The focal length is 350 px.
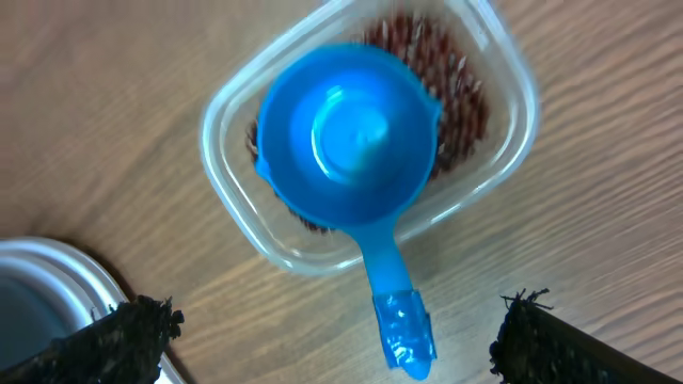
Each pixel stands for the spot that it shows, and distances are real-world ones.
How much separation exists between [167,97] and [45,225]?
0.154m

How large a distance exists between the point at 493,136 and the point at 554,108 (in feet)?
0.247

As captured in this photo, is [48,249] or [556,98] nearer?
[556,98]

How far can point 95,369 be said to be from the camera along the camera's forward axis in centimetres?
7.0

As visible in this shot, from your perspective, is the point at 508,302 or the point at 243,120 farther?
the point at 508,302

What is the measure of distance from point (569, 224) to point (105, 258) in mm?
354

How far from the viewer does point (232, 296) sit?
274 millimetres

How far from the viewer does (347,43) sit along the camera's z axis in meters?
0.185

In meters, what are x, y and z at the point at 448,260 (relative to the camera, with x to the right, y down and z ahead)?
(0.079, 0.051, 0.249)

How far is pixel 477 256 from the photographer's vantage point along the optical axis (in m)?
0.247

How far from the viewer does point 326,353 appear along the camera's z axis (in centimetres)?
27.4

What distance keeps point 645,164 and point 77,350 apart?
0.981 ft

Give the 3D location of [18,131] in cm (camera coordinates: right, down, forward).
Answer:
(-25.1, -4.6, 26.8)

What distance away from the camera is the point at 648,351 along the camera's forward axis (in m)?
0.245

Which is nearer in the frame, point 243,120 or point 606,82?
point 243,120

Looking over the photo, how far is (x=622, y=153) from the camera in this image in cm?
22.3

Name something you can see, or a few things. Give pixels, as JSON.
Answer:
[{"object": "tub", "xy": [240, 230]}]

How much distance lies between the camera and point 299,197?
0.590 feet
